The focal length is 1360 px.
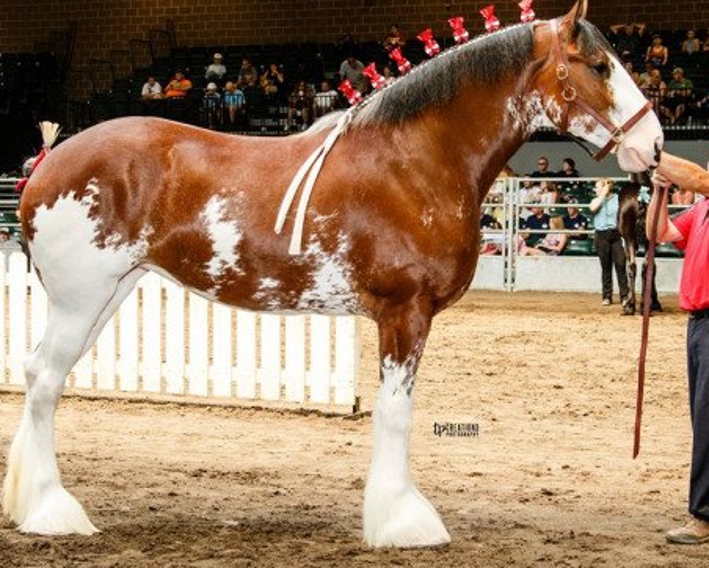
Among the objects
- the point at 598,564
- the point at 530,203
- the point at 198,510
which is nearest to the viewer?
the point at 598,564

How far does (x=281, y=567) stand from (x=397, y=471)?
0.68 metres

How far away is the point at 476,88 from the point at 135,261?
1.74m

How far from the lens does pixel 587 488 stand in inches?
290

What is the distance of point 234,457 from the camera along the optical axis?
8432 mm

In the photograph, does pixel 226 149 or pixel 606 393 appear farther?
pixel 606 393

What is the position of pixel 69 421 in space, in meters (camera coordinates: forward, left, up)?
(9.90, 2.05, -0.99)

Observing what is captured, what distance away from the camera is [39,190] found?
20.8 ft

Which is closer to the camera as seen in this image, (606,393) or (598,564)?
(598,564)

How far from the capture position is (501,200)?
76.3 feet

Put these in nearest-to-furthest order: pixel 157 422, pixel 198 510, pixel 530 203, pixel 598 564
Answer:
pixel 598 564 → pixel 198 510 → pixel 157 422 → pixel 530 203

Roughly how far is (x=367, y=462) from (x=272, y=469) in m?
0.60

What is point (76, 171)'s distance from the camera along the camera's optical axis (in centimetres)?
629

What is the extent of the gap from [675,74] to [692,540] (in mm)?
20976

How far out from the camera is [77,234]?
246 inches

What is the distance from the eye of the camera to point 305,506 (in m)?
6.93

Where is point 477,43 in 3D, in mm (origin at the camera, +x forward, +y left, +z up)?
(6155, -558, 1091)

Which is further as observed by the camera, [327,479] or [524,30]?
[327,479]

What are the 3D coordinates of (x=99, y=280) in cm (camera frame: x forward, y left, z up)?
(625, 116, 2)

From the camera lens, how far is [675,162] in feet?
18.8

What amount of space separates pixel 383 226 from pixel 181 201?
37.3 inches

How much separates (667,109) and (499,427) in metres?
17.1

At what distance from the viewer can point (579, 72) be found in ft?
19.5
